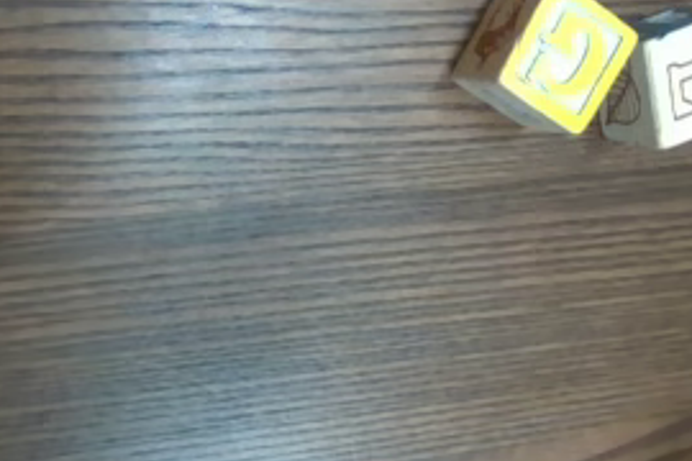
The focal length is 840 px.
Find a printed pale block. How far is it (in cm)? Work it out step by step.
Position in the image: (685, 96)
Edge pixels: (671, 11), (680, 141)
Size in the image = sqrt((680 - 671)**2 + (141 - 11)**2) = 130 px
Actual size ~ 3.6 cm
Depth = focal length * actual size / size in the image = 840 * 3.6 / 130 = 23.3 cm
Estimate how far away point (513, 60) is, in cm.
20.8
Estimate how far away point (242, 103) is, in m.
0.23
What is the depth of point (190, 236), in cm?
23.6
